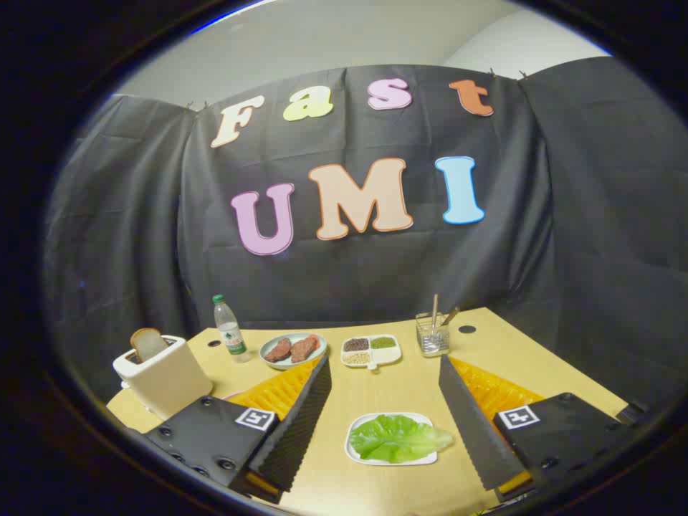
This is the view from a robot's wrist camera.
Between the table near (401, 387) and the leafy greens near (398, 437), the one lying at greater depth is the table.
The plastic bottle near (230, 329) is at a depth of 0.603 m.
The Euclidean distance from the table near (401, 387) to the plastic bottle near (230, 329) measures 0.496 m.
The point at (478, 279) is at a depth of 0.793 m.
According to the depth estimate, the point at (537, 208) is 0.710 m from the camera.
